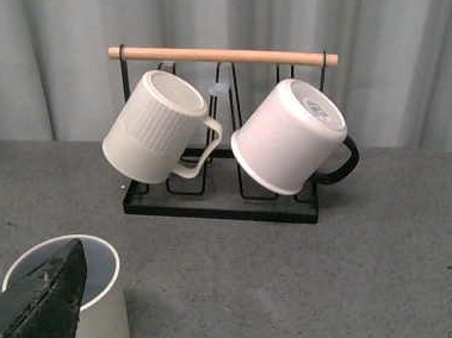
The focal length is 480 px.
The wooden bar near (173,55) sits 444mm from the gripper's fingertips.
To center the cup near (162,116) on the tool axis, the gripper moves 78mm to the left and 137mm down.
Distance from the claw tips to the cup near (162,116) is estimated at 373mm.
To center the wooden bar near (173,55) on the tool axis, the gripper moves 75mm to the left and 106mm down.
